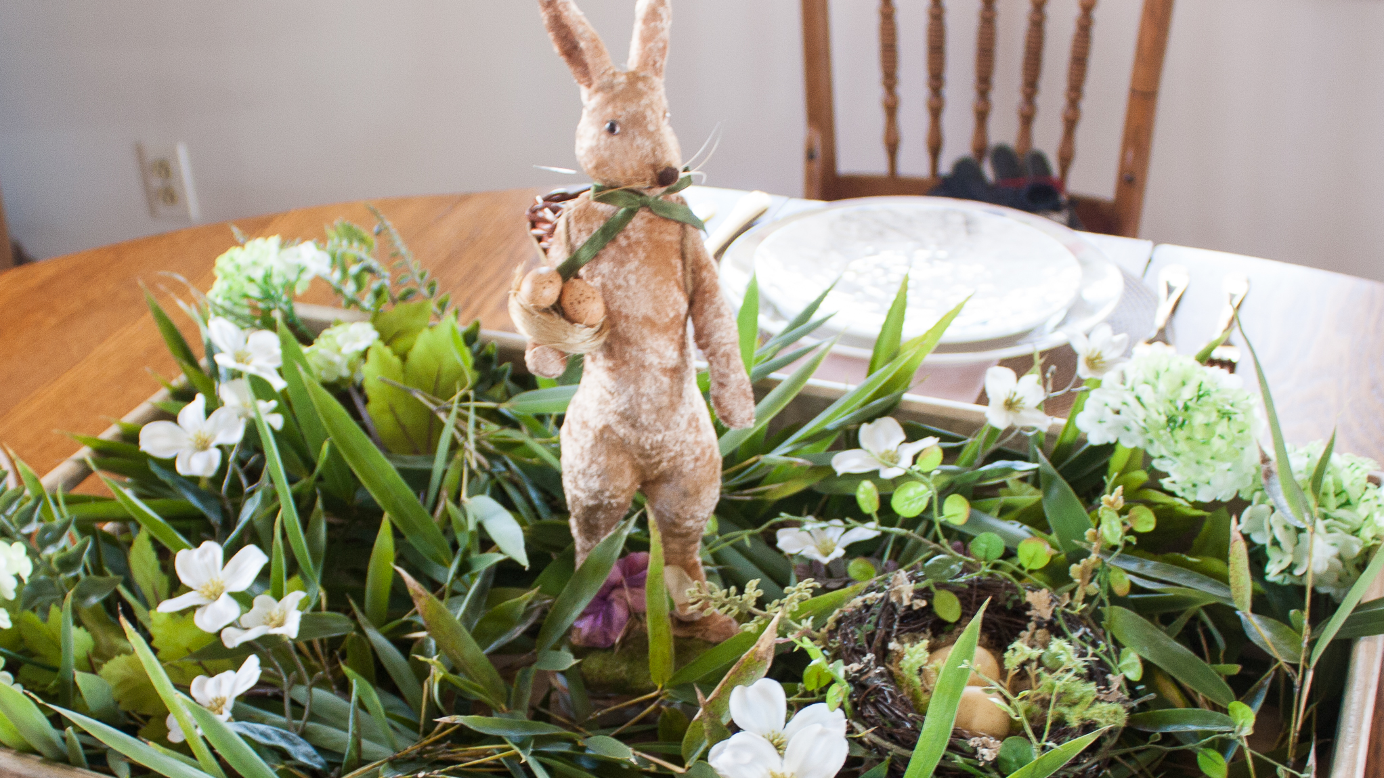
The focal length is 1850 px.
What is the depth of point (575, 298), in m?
0.77
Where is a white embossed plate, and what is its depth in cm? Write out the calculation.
Location: (931, 263)
Edges: (759, 256), (1078, 279)
Size in the image = sqrt((1078 - 759)^2 + (279 - 256)^2) = 320 px
Actual size ≈ 21.4 cm
Depth = focal length * actual size / size in the image = 1850 * 21.4 / 320 = 123.7 cm
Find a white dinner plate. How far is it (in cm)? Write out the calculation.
Location: (953, 349)
Edges: (720, 268), (1120, 295)
Size in the image = sqrt((1120 - 720)^2 + (295 - 268)^2) = 401 px
Actual size ≈ 25.9 cm
Depth = focal length * actual size / size in the image = 1850 * 25.9 / 401 = 119.5 cm
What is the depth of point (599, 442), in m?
0.81
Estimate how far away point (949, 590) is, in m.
0.88
